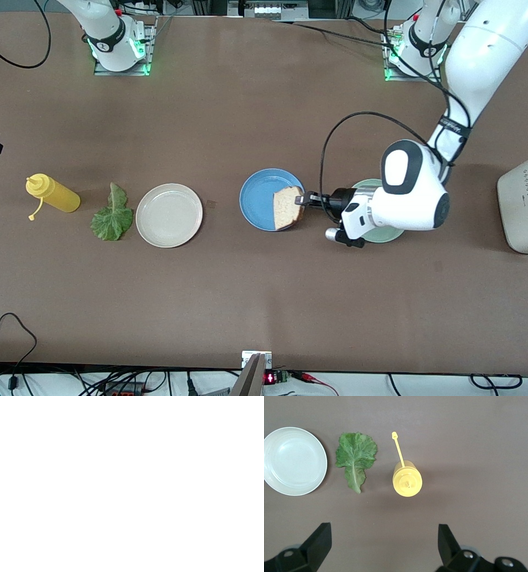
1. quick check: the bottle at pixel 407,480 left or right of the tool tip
Right.
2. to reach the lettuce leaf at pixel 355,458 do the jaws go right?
No.
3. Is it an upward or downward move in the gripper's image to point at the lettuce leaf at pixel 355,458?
Up.
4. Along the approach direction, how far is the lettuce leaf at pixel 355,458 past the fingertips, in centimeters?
36.1 cm.
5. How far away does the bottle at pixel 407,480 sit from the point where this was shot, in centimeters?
37.1 cm.
